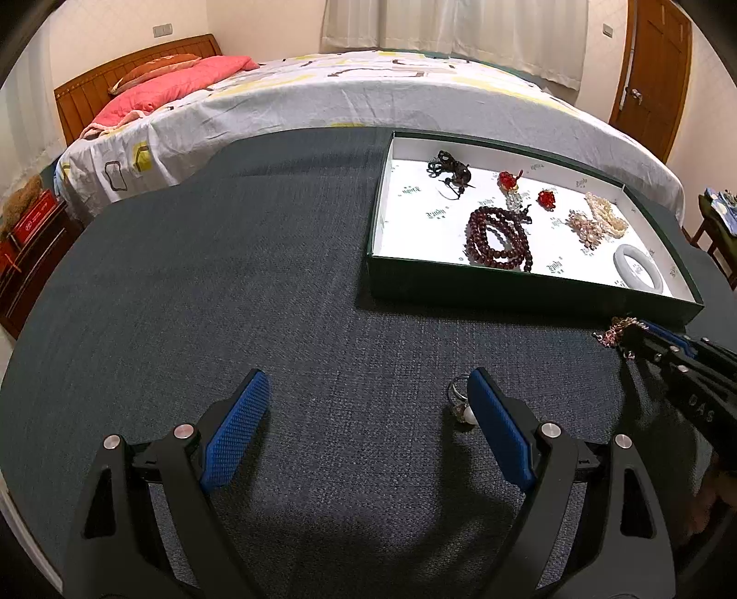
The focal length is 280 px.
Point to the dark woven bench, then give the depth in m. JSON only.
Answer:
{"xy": [229, 294], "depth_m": 0.177}

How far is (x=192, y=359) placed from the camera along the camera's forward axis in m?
0.146

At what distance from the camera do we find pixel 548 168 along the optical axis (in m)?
0.266

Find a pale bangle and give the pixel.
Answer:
(638, 268)

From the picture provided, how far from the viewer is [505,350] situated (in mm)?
149

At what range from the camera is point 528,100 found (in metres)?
0.353

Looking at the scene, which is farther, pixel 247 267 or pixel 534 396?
pixel 247 267

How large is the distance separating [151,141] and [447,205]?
0.716 m

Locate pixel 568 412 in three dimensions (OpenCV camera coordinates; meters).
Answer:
(0.112, 0.065, 0.121)

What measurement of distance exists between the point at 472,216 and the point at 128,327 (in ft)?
0.927

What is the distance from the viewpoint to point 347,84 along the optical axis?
1.308ft

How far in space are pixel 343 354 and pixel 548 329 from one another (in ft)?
0.426

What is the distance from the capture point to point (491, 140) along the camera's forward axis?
0.391 metres

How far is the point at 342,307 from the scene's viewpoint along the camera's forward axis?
169 mm

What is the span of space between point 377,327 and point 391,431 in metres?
0.059

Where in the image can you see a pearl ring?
(462,408)

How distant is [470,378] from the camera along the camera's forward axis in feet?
0.360

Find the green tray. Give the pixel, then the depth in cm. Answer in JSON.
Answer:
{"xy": [529, 294], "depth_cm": 14.8}

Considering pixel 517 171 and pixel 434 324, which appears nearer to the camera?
pixel 434 324

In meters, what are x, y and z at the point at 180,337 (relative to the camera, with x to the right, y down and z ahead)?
(-0.123, 0.026, 0.155)

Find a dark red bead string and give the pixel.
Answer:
[497, 237]

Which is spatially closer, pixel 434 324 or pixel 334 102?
pixel 434 324
